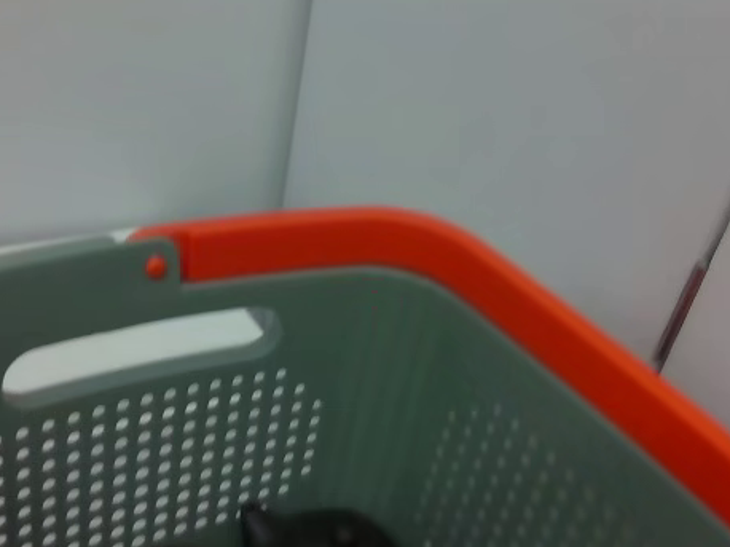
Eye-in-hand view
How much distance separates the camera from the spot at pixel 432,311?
Around 42.6 centimetres.
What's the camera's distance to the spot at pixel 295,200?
Around 74.4 centimetres.
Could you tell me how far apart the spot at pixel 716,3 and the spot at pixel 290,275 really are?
Around 19.9 centimetres.
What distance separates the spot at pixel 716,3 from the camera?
Around 38.9 centimetres.
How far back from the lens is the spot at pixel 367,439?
Around 47.2 centimetres.
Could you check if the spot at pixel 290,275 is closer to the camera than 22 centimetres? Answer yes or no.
No.
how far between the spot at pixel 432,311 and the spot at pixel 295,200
Around 33.7 centimetres.
